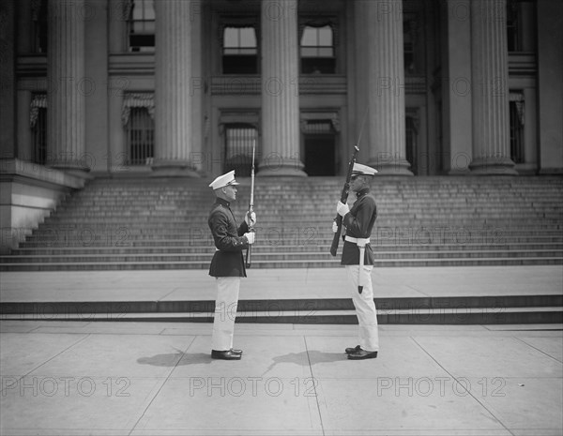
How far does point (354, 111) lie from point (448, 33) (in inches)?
210

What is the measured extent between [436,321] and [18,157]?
890 inches

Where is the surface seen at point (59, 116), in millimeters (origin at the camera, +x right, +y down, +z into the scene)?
(-8436, -3852, 20344)

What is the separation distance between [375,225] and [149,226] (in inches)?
241

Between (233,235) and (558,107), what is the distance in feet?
77.4

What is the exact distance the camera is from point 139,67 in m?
23.9

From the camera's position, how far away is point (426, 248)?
43.2 feet

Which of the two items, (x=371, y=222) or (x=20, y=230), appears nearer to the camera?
(x=371, y=222)

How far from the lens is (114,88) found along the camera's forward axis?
23875mm

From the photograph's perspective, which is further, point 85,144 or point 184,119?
point 85,144

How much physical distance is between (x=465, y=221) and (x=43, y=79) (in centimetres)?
1963

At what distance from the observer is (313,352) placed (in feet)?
18.4

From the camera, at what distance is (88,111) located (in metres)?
23.6

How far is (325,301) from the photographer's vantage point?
748 centimetres

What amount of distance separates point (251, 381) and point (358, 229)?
1908 mm

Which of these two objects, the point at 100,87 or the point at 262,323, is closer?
the point at 262,323

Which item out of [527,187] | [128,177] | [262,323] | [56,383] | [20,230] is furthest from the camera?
[128,177]

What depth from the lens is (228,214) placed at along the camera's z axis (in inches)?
214

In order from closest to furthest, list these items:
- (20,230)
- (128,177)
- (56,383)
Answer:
1. (56,383)
2. (20,230)
3. (128,177)

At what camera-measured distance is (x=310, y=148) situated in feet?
88.0

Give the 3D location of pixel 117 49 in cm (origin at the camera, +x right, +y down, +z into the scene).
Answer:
(-736, -759, 2406)

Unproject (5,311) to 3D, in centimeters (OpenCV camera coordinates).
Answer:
(-385, 131, 746)

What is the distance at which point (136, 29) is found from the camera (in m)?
24.7
